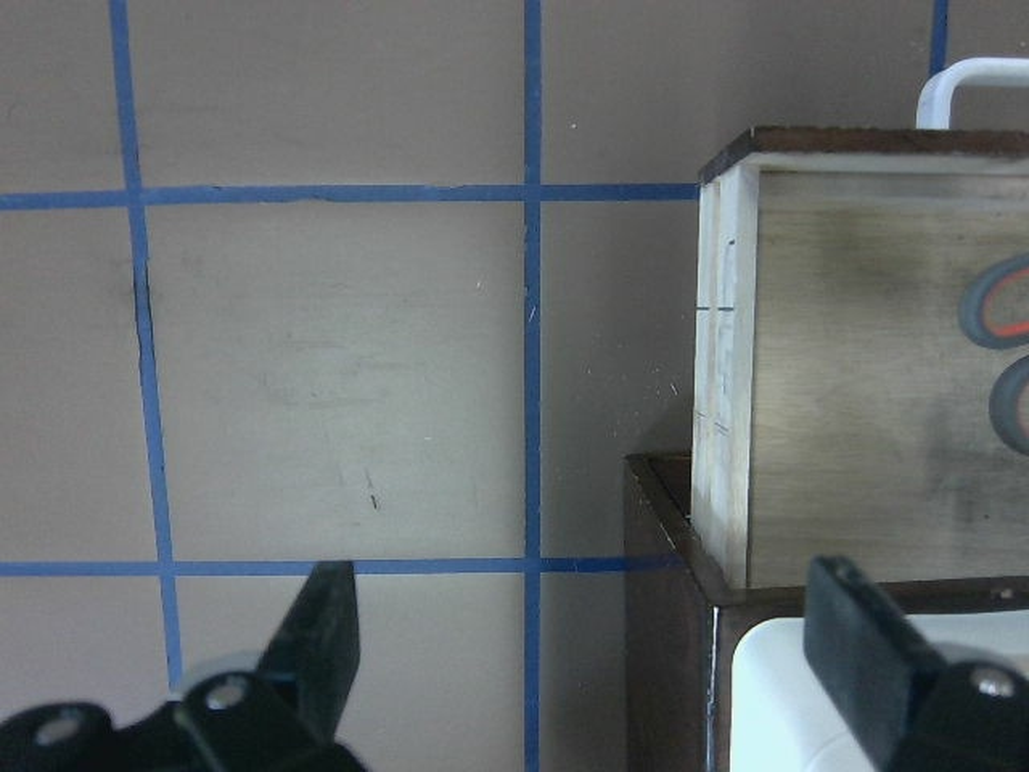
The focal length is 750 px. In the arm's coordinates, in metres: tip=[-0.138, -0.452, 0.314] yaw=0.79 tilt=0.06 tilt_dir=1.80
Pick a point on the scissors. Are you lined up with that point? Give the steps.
Scissors: at (981, 314)
Going straight down, the gripper lands at: (542, 368)
Error right in the picture ≈ 0.195 m
Error up in the picture ≈ 0.037 m
Picture right, in the arm's axes = (cos(yaw), sin(yaw)) = (cos(0.79), sin(0.79)) = (0.704, 0.710)
Picture up, in the arm's axes = (-sin(yaw), cos(yaw)) = (-0.710, 0.704)
Move = error right × picture right + error up × picture up = 0.195 × (0.704, 0.710) + 0.037 × (-0.710, 0.704) = (0.111, 0.164) m
Goal = tip + move = (-0.138, -0.452) + (0.111, 0.164) = (-0.027, -0.288) m
Length of the move = √(0.111² + 0.164²) = 0.198 m
Lined up (within 0.02 m)? 0.198 ≥ 0.02, so no
